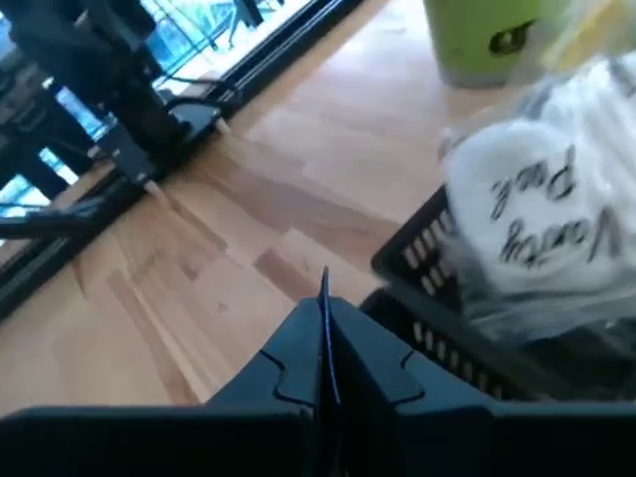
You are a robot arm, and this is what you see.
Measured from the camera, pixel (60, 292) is 0.429 m away.
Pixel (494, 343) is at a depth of 0.167 m.
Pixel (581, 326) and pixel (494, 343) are 0.035 m apart.
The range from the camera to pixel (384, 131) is 0.370 m.
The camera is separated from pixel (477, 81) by 0.346 m.
